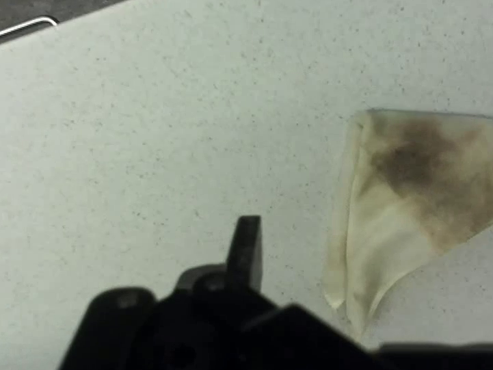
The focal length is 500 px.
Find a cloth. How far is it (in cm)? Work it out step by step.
Location: (442, 169)
Edges: (386, 111), (466, 240)
Size in pixels = √((466 − 386)² + (240 − 111)²) = 152 px
True size ≈ 12.3 cm
Distance from the camera = focal length × true size / size in pixels = 500 × 12.3 / 152 = 40.5 cm
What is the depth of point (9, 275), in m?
0.46
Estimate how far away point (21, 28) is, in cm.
125.9
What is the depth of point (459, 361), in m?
0.09
